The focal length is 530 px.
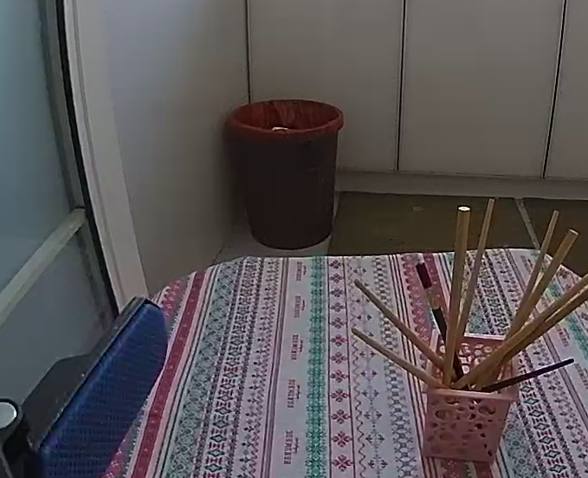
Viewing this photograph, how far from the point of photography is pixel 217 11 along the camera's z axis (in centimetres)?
106.6

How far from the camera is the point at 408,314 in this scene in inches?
24.58

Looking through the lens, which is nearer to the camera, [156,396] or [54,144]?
[54,144]

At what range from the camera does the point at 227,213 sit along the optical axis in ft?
4.180

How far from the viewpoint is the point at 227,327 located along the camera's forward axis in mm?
631

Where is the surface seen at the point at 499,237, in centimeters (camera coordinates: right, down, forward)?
(50.1, 0.5, 124.8)

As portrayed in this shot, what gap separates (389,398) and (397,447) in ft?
0.205

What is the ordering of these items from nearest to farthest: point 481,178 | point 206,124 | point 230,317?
point 230,317 → point 206,124 → point 481,178

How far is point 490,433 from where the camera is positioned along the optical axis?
41.3 cm

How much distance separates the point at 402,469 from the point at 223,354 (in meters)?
0.239

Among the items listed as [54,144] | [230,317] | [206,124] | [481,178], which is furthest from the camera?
[481,178]

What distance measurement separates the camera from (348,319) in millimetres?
629

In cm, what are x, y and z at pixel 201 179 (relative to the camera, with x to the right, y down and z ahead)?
(-19.0, -11.6, 107.6)

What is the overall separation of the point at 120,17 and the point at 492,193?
3.553 feet

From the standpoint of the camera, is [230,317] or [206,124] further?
[206,124]

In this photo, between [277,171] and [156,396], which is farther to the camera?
[277,171]

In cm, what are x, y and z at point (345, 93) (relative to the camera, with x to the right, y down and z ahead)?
(12.8, -36.6, 131.2)

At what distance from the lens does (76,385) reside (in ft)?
0.270

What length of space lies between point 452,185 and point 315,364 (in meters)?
0.964

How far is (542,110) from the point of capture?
48.26 inches

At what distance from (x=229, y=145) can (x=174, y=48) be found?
401 millimetres

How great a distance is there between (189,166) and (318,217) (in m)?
0.366

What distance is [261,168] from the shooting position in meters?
1.158
